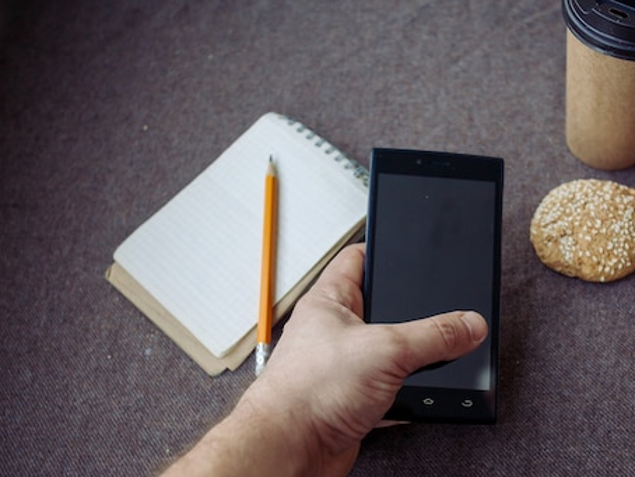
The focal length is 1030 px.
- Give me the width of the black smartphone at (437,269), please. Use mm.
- I'd estimate 74mm.
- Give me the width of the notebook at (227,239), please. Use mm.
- I'd estimate 91mm.
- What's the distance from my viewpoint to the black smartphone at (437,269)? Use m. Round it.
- Somewhere near 0.56m.
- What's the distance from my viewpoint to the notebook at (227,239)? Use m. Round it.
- That's 0.60m.
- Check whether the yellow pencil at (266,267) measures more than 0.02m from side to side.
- No.
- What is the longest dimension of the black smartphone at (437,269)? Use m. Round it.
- About 0.15m.
